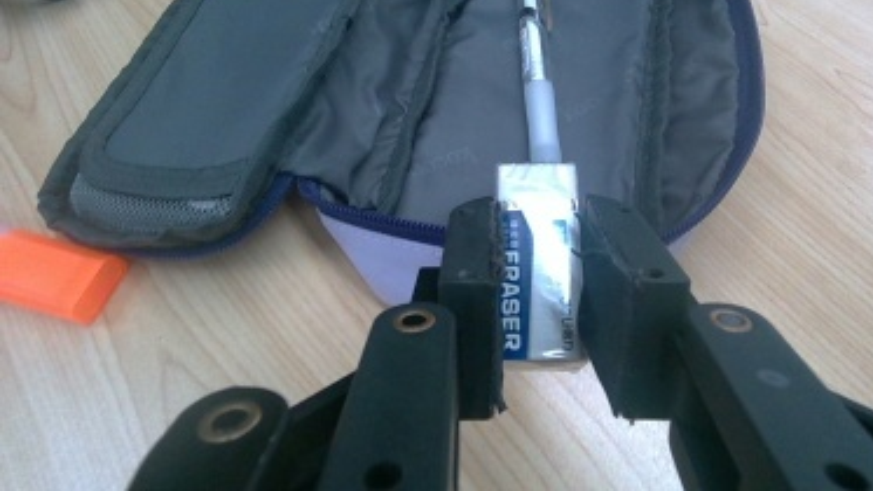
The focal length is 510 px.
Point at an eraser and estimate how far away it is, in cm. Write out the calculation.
Pixel: (59, 277)
Edge pixels: (46, 311), (66, 241)
Size in the image = √((66 − 46)² + (311 − 241)²) = 73 px
True size ≈ 2.4 cm
Depth = focal length × true size / size in the image = 510 × 2.4 / 73 = 16.8 cm
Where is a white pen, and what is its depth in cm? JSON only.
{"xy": [539, 90], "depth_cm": 20.1}
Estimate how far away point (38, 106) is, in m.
0.223
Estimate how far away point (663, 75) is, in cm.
20.1
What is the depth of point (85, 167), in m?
0.185
